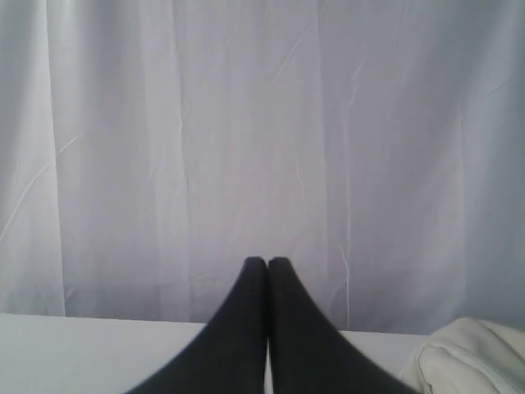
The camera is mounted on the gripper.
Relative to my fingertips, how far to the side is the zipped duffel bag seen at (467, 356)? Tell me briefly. Approximately 14.7 centimetres right.
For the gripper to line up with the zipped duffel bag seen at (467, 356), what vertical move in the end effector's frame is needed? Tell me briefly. You need 15.1 centimetres down.
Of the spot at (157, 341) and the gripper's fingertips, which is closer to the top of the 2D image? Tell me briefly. The gripper's fingertips are nearer the top of the 2D image than the spot at (157, 341).
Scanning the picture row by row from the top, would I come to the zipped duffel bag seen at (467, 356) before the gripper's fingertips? No.
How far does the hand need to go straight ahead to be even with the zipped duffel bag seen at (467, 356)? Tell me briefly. About 13.0 centimetres, forward only.
